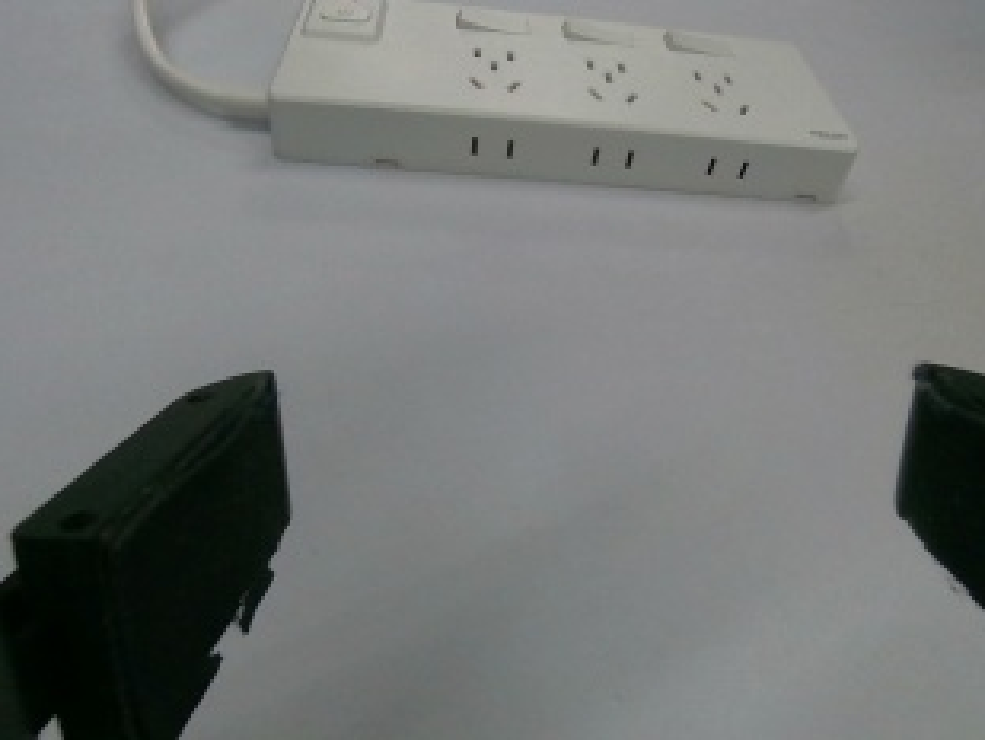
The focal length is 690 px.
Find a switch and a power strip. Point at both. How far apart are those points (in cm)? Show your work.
Switch: at (336, 11), depth ≈ 26.9 cm
Power strip: at (565, 97), depth ≈ 25.4 cm
Offset across the image ≈ 9.7 cm
Depth offset = 26.9 - 25.4 = 1.5 cm
Total distance = √(offset across the image² + depth offset²) = √(9.7² + 1.5²) = 9.8 cm
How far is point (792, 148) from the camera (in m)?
0.26
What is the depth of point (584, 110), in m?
0.25
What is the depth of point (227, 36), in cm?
30.0
